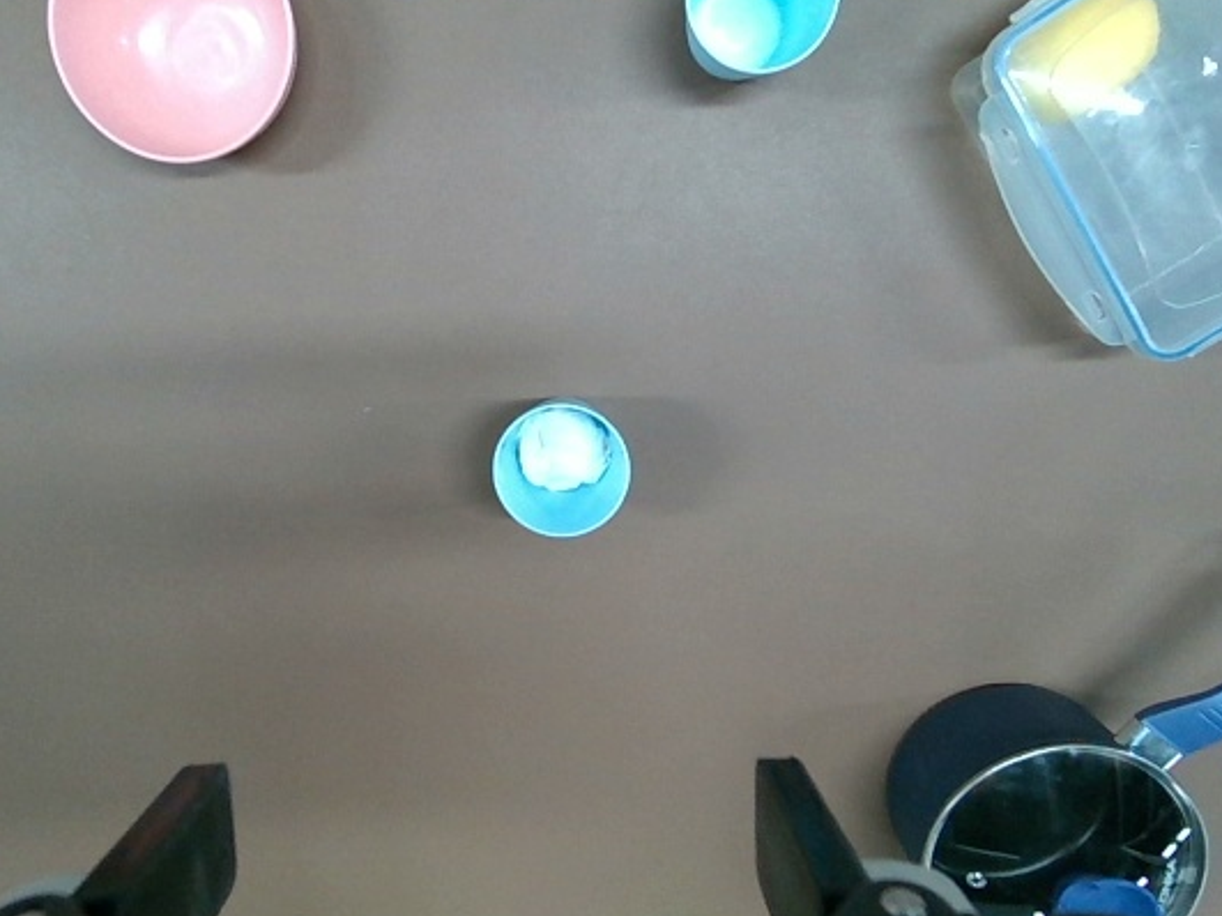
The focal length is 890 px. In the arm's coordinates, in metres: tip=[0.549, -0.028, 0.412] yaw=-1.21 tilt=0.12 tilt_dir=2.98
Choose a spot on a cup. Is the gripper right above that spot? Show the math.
Cup: pixel (562, 470)
Spot straight below the gripper: (567, 408)
Error right in the image ≈ -0.004 m
Error up in the image ≈ -0.039 m
Image right, in the arm's axes = (cos(yaw), sin(yaw)) = (cos(-1.21), sin(-1.21)) = (0.353, -0.936)
Image up, in the arm's axes = (-sin(yaw), cos(yaw)) = (0.936, 0.353)
Move = error right × image right + error up × image up = -0.004 × (0.353, -0.936) + (-0.039) × (0.936, 0.353) = (-0.038, -0.010) m
Target = tip + move = (0.549, -0.028) + (-0.038, -0.010) = (0.511, -0.038) m
Distance to move = √((-0.038)² + (-0.010)²) = 0.039 m
Lined up (within 0.02 m)? 0.039 ≥ 0.02, so no
